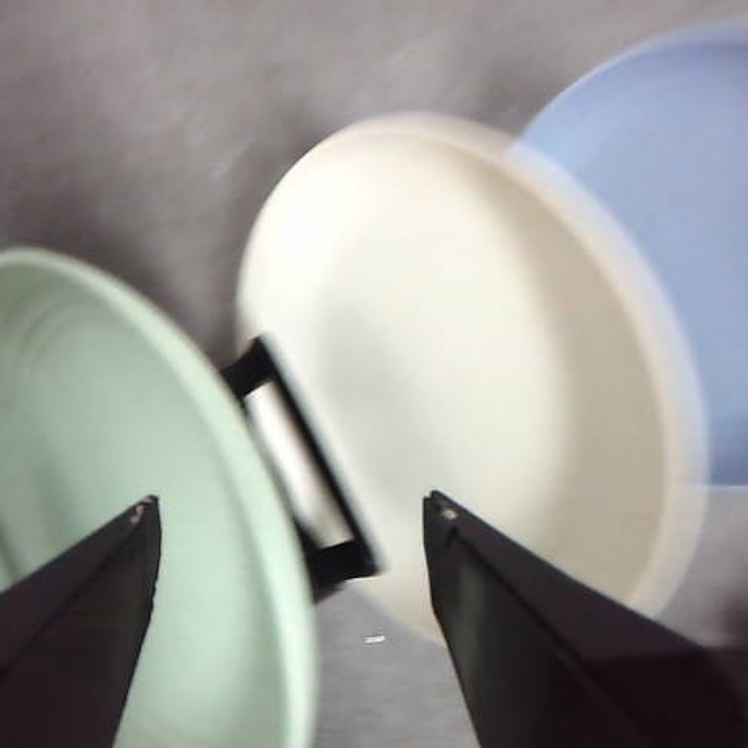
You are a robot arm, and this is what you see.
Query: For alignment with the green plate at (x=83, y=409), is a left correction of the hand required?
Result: Yes.
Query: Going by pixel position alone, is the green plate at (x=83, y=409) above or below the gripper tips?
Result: Above.
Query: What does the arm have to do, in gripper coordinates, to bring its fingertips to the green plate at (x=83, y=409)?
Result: Left: 76 millimetres / down: 30 millimetres / forward: 129 millimetres.
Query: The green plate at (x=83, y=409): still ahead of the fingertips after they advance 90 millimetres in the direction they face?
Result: Yes.
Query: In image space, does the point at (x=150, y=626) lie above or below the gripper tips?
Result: Below.
